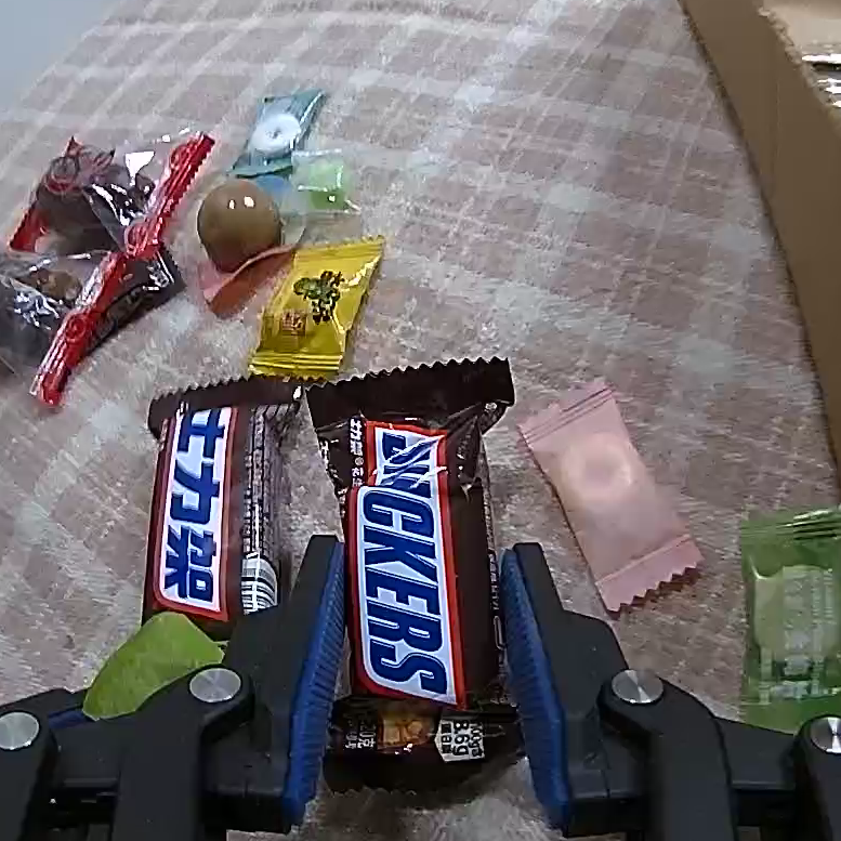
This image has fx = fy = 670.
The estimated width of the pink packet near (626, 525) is 0.8 inches.
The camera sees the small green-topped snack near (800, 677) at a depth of 4.2 inches.
